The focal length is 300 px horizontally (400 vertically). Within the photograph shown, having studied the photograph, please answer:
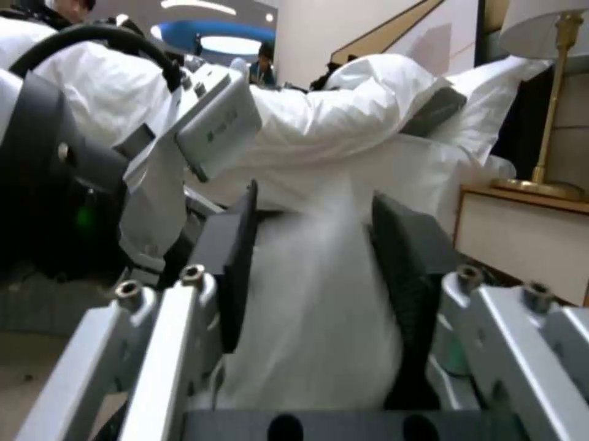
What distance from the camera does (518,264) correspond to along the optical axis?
2.376 feet

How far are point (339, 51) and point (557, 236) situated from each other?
1.97 m

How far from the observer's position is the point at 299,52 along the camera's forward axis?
10.975 feet

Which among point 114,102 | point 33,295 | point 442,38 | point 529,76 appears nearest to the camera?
point 114,102

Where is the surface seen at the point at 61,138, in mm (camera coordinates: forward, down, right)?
(124, -27, -98)

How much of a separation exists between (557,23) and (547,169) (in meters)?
0.35

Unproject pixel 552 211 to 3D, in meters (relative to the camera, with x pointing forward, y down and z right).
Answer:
(0.655, -0.020, 0.580)

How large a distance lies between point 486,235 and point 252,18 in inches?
178.90

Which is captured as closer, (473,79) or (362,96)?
(362,96)

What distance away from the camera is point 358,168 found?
0.79 m

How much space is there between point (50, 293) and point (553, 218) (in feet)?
3.84

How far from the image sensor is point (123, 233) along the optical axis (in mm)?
147

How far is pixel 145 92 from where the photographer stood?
0.61 metres

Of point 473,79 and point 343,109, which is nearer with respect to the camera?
point 343,109

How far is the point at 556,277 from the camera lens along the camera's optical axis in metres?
0.64

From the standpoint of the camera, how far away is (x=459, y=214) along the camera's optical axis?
0.91 meters

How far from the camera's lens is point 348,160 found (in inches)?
30.59

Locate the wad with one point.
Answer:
[319,318]
